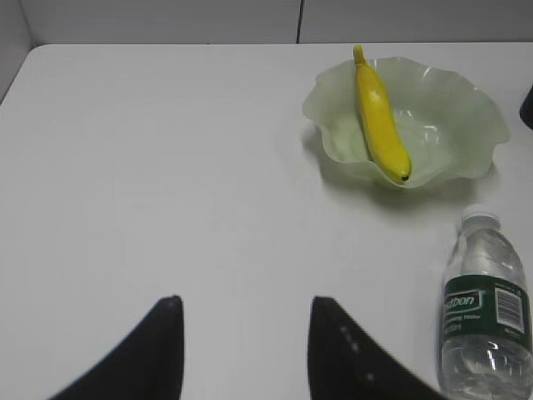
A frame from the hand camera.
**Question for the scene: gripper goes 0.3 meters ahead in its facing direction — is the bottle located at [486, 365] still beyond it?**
No.

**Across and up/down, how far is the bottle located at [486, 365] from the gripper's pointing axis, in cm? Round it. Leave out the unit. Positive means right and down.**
(17, 14)

